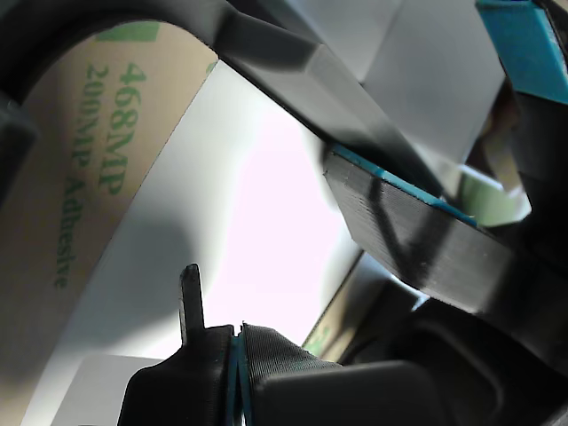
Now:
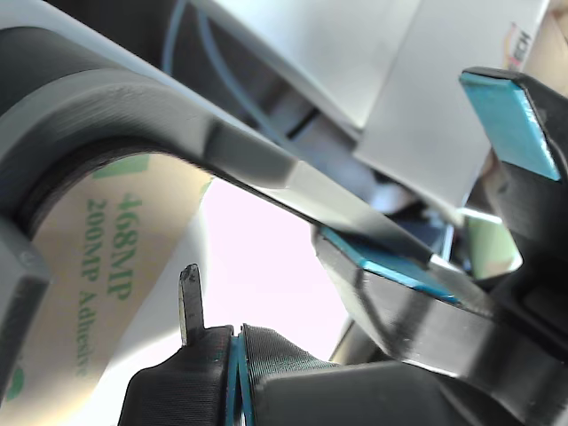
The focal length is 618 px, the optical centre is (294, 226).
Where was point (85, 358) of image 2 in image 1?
[66, 265]
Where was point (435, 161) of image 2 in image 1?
[435, 117]
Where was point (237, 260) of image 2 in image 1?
[242, 167]
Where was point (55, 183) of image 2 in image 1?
[53, 45]
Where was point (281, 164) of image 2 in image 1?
[300, 49]
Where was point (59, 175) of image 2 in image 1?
[57, 38]
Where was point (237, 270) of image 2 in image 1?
[241, 178]
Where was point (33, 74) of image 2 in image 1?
out of view
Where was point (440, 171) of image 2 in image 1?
[440, 127]
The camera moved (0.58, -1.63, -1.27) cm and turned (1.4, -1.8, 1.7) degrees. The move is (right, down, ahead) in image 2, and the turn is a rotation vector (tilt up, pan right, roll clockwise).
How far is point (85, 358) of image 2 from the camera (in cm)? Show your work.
Match in image 1: (66, 265)
Lens distortion: too large to triangulate
Estimated depth ≈ 11.3 cm
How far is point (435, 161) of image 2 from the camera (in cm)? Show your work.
Match in image 1: (435, 117)
Lens distortion: too large to triangulate
Estimated depth ≈ 31.5 cm
